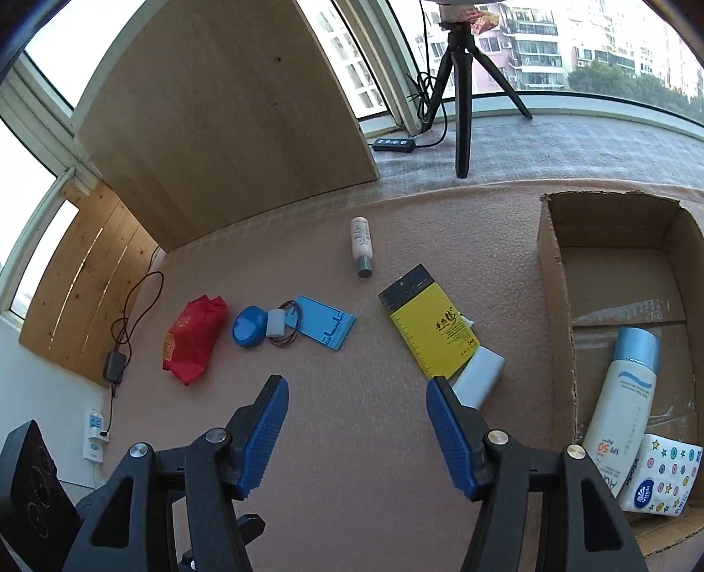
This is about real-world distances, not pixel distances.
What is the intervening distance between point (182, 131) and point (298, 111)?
8.03 inches

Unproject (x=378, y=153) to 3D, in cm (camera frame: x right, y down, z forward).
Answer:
(4.0, -20.7, 40.5)

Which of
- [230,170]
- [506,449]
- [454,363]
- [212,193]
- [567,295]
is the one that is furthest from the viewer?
[212,193]

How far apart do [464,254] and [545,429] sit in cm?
17.2

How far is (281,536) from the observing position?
0.177 meters

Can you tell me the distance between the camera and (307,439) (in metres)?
0.223

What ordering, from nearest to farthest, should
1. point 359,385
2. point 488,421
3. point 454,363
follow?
1. point 488,421
2. point 454,363
3. point 359,385

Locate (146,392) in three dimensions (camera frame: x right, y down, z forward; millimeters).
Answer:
(-359, 176, 366)

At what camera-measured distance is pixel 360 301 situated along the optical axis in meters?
0.274

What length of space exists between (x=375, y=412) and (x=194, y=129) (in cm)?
45.1

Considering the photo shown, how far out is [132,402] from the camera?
14.80 inches

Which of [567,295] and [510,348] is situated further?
[510,348]

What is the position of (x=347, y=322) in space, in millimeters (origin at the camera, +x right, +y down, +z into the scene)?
(-5, 34, 263)

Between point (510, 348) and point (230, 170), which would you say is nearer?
point (510, 348)

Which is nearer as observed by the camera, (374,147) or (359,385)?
(359,385)

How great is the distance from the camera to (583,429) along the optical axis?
0.427 ft

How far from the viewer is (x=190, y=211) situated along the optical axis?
1.562 feet

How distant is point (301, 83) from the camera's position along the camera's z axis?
0.900ft

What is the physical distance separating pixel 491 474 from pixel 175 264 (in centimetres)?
64.7

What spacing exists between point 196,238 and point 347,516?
568 millimetres

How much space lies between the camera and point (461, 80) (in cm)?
24.0

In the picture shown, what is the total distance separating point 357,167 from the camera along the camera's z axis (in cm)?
35.8

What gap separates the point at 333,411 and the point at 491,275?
0.184 metres
